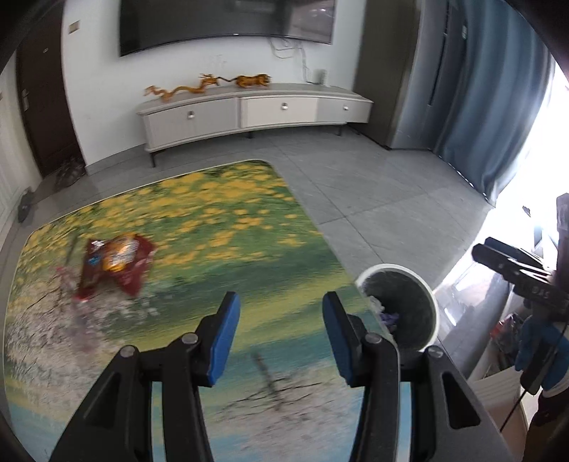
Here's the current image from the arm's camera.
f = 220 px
Q: Which one is more distant from the lens: the crumpled red snack bag at 113,262 or the bin at 432,320? Reply in plain English.
A: The bin is more distant.
Q: Find the depth of the low white TV cabinet at 248,113. In millimetres, please. Roughly is fine. Reply in plain English.
A: Its depth is about 1299 mm.
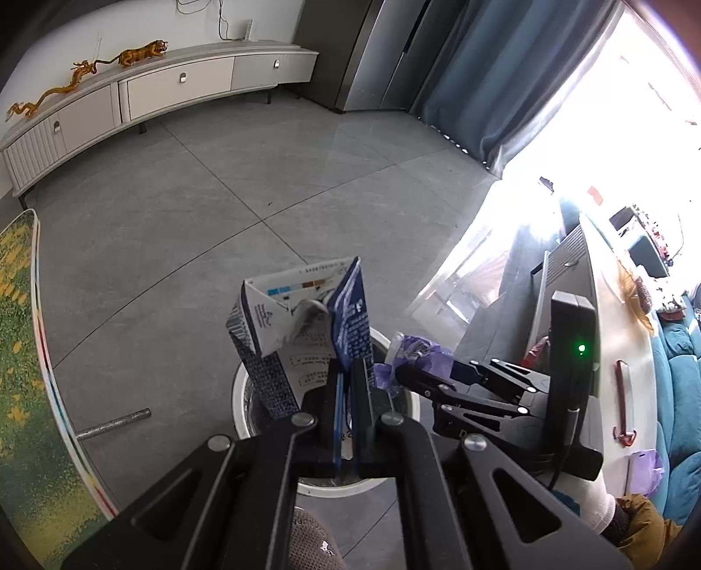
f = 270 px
Q: Which one is more distant from the lens: the point at 428,401 or the carton at 303,333? Reply in plain English.
A: The point at 428,401 is more distant.
Q: Find the depth of the bin at 238,395. In millimetres, please. Roughly is fine. Reply in plain English.
A: Its depth is about 289 mm.
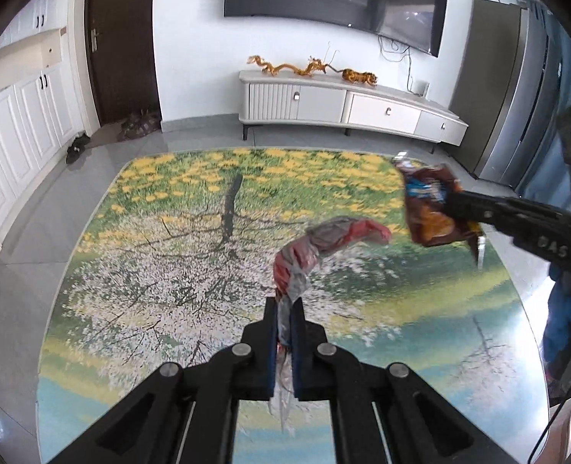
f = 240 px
Q: Which one is more distant from the lens: the TV cabinet at 345,103 or the flowered rug at 196,229? Reply in plain English.
A: The TV cabinet is more distant.
Q: Find the depth of the bag at 326,236. In millimetres, please. Roughly is fine. Reply in plain English.
A: Its depth is about 120 mm.
